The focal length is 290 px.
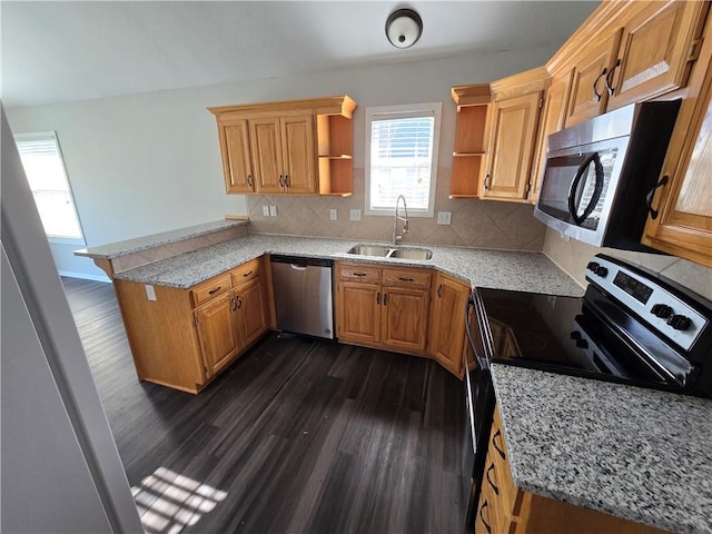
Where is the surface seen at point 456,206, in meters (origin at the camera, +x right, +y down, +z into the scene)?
(0.95, -0.57, 2.73)

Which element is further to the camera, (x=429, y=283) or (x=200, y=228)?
(x=200, y=228)

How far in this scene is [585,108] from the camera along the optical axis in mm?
1380

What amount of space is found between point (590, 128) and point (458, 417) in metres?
1.79

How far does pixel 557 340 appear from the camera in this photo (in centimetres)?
123

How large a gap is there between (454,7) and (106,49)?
324cm

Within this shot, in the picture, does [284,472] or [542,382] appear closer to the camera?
[542,382]

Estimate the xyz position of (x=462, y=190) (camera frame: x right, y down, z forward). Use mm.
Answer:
(987, -708, 2682)

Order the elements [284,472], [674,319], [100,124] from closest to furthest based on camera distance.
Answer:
[674,319]
[284,472]
[100,124]

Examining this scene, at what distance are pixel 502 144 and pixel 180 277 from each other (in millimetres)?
2510

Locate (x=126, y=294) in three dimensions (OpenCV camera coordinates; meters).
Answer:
(-1.65, 0.20, 2.07)

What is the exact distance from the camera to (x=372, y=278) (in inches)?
97.5

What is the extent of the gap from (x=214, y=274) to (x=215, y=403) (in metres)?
0.93

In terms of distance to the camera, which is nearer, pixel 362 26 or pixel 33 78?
pixel 362 26

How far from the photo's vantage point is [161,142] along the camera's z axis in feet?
11.6

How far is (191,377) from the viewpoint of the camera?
2.14 meters

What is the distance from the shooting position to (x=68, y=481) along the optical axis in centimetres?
44

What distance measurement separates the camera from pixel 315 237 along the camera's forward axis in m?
3.22

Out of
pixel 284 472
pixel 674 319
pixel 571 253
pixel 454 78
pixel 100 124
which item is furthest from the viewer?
pixel 100 124

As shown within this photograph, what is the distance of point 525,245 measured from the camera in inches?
103

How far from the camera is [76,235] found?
446cm

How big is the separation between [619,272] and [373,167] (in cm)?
214

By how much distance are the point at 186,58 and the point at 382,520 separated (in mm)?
3983
